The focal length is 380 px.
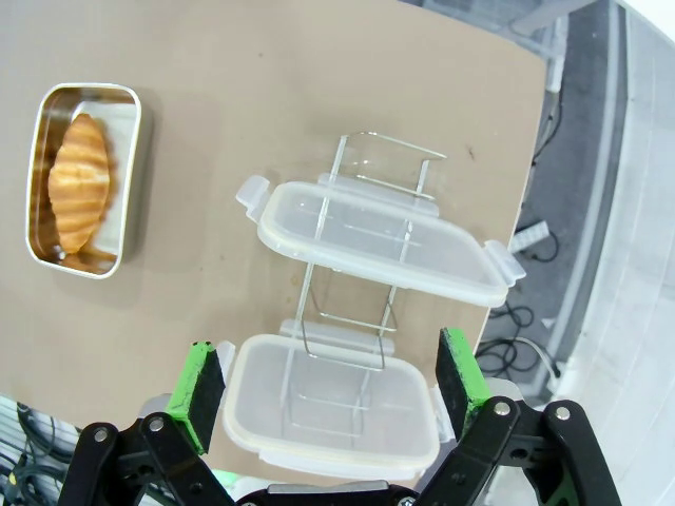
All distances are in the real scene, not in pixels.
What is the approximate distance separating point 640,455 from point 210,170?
1.455 meters

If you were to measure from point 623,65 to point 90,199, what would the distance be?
190.0 centimetres

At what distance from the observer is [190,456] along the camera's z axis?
0.076 m

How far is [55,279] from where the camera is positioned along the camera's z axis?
1.231 feet

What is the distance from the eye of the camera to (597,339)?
1266mm

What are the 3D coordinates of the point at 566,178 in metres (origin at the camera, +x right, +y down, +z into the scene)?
(0.904, -0.319, 1.311)

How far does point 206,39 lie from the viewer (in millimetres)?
331

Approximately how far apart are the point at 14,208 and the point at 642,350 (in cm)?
165.1

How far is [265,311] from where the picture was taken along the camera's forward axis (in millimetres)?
401

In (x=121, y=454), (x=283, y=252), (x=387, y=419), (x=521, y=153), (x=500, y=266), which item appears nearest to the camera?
(x=121, y=454)

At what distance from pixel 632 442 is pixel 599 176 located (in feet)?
3.462

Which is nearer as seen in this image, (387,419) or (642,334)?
(387,419)

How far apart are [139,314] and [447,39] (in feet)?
1.485

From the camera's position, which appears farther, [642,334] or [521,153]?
[642,334]

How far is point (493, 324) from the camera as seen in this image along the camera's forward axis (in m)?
1.427

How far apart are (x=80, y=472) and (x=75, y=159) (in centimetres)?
35.1

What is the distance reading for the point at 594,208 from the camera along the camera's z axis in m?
1.346

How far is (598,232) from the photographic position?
1354 mm

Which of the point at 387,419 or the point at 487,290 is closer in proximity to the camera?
the point at 487,290

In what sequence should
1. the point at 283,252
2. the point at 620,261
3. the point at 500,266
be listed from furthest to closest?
the point at 620,261 → the point at 500,266 → the point at 283,252

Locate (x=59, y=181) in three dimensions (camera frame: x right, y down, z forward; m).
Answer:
(-0.278, -0.077, 0.306)

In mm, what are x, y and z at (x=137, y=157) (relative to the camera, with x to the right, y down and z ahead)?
(-197, -100, 332)

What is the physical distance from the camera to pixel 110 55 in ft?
1.062
